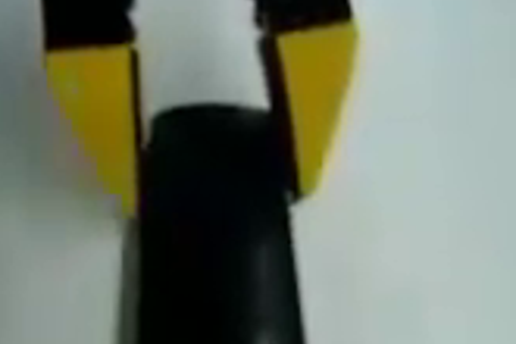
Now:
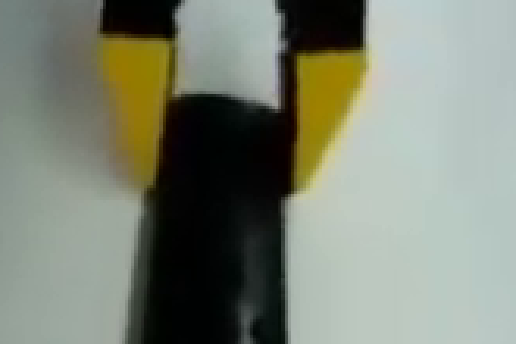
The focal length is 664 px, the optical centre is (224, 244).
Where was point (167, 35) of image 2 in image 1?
[124, 40]
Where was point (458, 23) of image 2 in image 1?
[449, 4]
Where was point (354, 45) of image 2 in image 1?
[340, 16]
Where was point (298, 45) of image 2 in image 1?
[276, 28]
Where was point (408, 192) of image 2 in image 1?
[418, 186]
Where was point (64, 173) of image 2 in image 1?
[40, 213]
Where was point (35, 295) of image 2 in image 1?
out of view
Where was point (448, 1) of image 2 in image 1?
out of view
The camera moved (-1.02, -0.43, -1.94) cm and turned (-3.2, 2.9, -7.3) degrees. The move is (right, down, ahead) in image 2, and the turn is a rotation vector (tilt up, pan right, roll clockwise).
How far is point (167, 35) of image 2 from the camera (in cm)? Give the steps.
Same point in image 1: (124, 40)
Lens distortion: too large to triangulate
Depth ≈ 17.3 cm
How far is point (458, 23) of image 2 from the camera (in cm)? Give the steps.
Same point in image 1: (449, 4)
Lens distortion: too large to triangulate
Depth ≈ 28.6 cm
